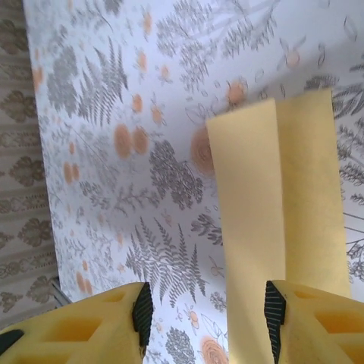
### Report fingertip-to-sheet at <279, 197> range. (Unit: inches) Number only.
4.1

